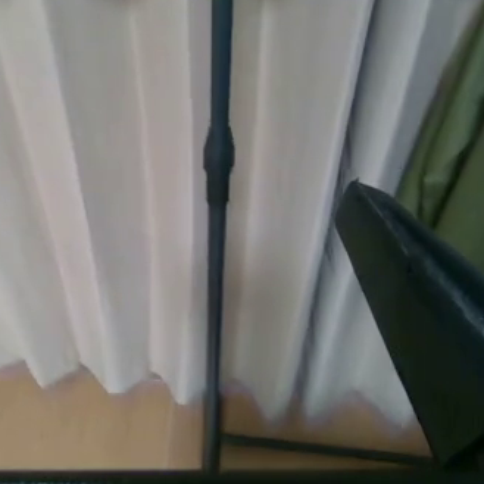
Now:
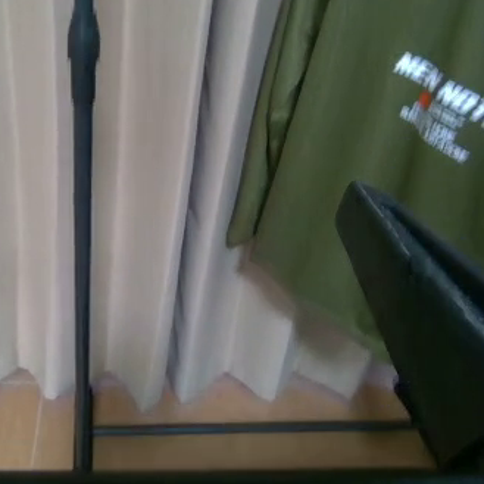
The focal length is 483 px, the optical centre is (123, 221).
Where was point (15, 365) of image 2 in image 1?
[148, 372]
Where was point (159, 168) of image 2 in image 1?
[295, 222]
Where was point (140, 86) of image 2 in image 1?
[278, 143]
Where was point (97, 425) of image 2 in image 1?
[225, 433]
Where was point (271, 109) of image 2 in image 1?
[426, 171]
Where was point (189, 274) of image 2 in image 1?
[323, 313]
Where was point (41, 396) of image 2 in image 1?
[173, 402]
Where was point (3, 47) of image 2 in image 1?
[141, 112]
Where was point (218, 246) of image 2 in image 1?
[356, 291]
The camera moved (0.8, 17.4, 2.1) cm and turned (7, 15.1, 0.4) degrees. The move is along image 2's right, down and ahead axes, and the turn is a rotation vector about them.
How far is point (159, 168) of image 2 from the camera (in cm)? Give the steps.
Match in image 1: (295, 222)
Lens distortion: small
Corrected for the turn = (295, 222) rotated by (-7, -15.1, -0.4) degrees = (162, 279)
Disparity in y = 279 − 168 = 111 px
Pixels from centre = 279 − 221 = 58 px
Depth = (focal length × move down − pixels from centre × move ahead) / disparity = (483 × 17.4 − 58 × 2.1) / 111 = (8404.2 − 121.8) / 111 = 8282.4 / 111 = 74.6 cm
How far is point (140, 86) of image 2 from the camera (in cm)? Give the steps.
Match in image 1: (278, 143)
Lens distortion: small
Corrected for the turn = (278, 143) rotated by (-7, -15.1, -0.4) degrees = (144, 205)
Disparity in y = 205 − 86 = 119 px
Pixels from centre = 205 − 221 = -16 px
Depth = (focal length × move down − pixels from centre × move ahead) / disparity = (483 × 17.4 − (-16) × 2.1) / 119 = (8404.2 − (-33.6)) / 119 = 8437.8 / 119 = 70.9 cm
